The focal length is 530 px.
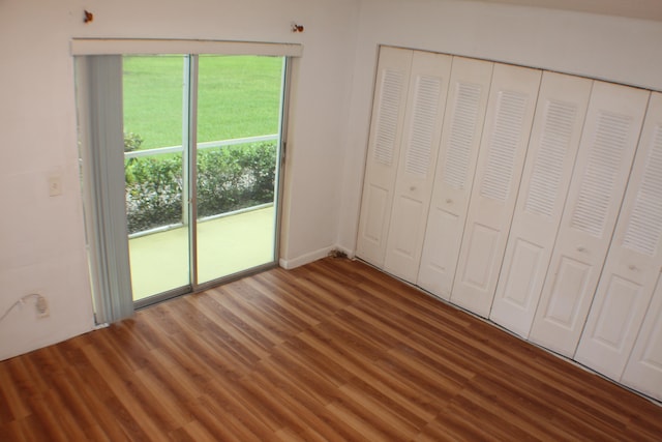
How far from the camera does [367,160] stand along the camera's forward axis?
5.40m

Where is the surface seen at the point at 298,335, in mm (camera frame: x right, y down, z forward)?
(-267, 939, 4344)

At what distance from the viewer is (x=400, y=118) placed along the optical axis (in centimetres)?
501

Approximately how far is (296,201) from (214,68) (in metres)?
1.51

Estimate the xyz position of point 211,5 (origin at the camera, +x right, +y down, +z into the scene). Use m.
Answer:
(-0.90, -1.61, 3.98)

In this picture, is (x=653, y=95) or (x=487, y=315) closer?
(x=653, y=95)

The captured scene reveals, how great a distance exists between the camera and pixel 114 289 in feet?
13.6

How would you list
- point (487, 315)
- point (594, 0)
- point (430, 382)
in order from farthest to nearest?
1. point (487, 315)
2. point (430, 382)
3. point (594, 0)

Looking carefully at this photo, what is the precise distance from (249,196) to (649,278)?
3384 mm

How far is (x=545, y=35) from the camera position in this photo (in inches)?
156

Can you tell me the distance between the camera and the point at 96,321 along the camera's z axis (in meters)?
4.15

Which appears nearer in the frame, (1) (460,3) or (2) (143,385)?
(2) (143,385)

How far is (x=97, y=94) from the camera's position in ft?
11.9

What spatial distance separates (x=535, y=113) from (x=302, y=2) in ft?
7.11

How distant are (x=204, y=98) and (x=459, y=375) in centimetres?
301

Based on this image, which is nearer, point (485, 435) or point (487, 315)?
point (485, 435)

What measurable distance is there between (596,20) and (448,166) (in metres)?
1.62

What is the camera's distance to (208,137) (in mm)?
4547

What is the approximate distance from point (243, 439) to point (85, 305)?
166 cm

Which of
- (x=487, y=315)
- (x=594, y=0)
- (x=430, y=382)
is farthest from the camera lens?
(x=487, y=315)

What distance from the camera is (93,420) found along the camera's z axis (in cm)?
329

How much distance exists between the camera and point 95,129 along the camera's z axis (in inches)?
146

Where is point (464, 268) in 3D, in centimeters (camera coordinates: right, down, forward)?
(123, 44, 487)
